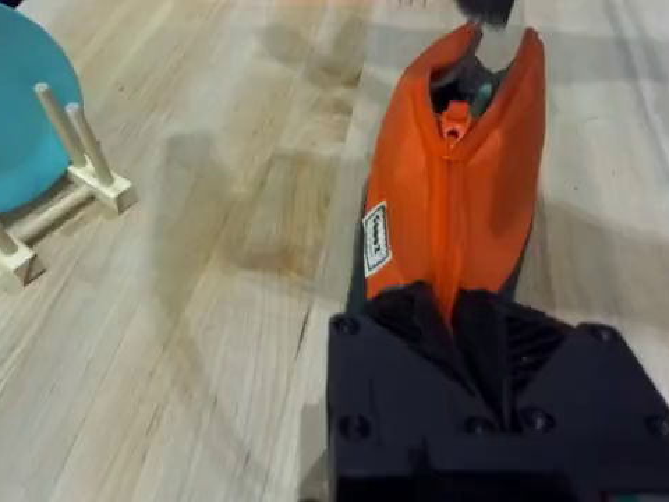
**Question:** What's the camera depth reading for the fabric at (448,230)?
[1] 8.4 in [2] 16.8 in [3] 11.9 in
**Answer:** 1

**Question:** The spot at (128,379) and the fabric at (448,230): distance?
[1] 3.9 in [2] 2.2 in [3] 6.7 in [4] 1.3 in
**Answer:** 3

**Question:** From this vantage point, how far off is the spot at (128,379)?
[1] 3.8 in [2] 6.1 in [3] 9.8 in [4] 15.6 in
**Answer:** 3

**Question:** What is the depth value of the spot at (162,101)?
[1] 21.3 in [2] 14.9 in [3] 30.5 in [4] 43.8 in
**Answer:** 2

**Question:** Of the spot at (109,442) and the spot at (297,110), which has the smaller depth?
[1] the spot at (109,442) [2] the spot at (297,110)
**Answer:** 1

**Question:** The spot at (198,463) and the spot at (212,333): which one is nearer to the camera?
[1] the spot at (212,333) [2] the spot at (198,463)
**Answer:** 2

